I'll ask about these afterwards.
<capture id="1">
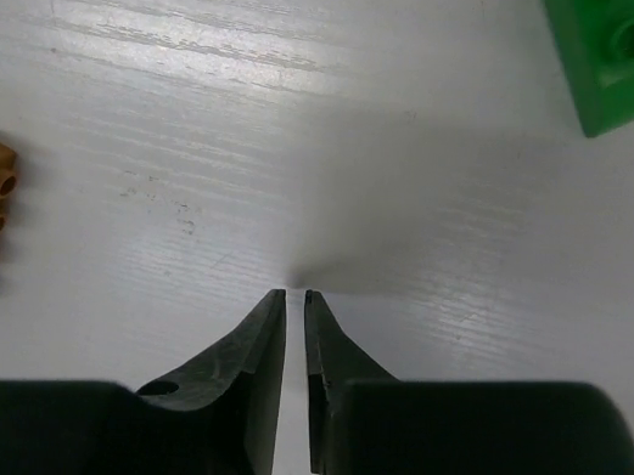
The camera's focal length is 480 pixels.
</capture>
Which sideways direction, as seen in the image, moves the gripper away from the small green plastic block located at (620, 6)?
left
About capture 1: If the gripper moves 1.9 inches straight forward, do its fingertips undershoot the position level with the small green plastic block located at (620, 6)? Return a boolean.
false
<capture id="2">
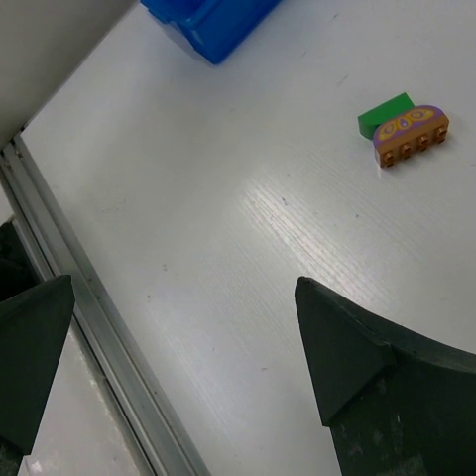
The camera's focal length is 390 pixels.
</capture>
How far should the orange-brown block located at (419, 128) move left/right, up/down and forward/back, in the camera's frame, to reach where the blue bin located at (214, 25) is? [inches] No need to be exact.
left by 7 inches, up by 6 inches and forward by 5 inches
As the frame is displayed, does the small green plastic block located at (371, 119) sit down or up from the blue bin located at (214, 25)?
down
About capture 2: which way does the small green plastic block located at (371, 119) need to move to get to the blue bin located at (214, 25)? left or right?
left
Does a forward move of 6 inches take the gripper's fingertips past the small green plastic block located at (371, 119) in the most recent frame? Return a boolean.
false
